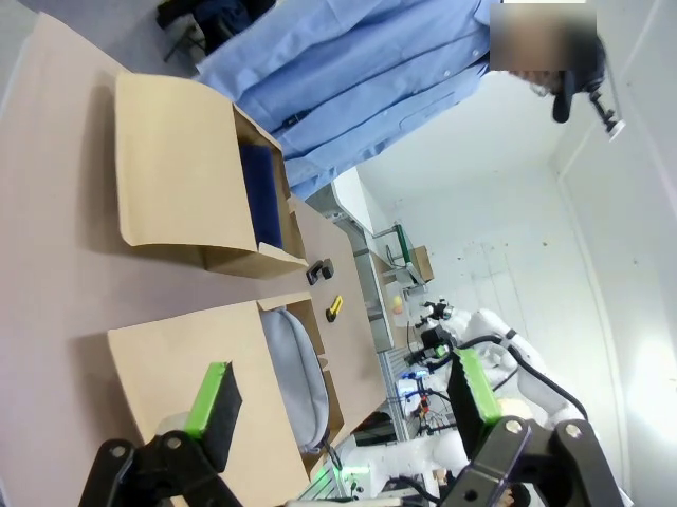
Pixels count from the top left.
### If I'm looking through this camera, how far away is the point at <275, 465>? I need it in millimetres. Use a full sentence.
Looking through the camera, the point at <275, 465> is about 375 mm away.

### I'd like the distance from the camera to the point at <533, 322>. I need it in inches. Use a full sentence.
Seen from the camera, the point at <533, 322> lies at a depth of 126.3 in.

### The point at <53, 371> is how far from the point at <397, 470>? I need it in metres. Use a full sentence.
The direct distance between the point at <397, 470> and the point at <53, 371> works out to 0.992 m.

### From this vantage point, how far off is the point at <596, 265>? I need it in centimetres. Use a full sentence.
The distance from the camera to the point at <596, 265> is 312.2 cm.

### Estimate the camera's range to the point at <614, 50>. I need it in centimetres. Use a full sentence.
From the viewpoint of this photo, the point at <614, 50> is 207.7 cm away.

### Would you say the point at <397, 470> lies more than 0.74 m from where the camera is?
yes

